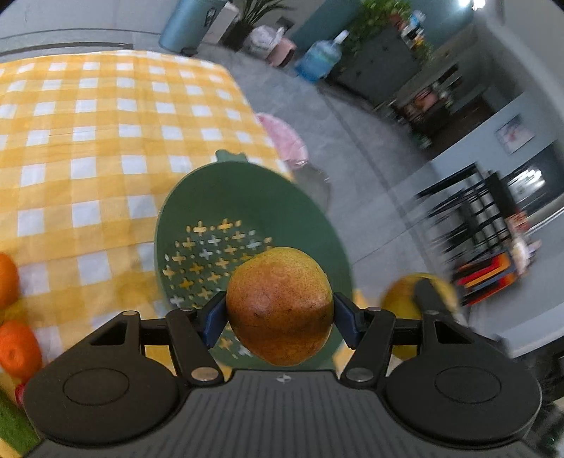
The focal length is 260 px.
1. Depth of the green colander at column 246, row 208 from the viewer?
242 millimetres
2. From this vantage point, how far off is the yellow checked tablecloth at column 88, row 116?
218 millimetres
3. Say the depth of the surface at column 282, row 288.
118 millimetres
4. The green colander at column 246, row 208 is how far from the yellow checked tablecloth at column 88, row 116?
221 millimetres
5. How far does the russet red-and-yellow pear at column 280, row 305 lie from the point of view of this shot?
115 millimetres
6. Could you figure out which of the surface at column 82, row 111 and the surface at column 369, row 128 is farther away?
the surface at column 369, row 128
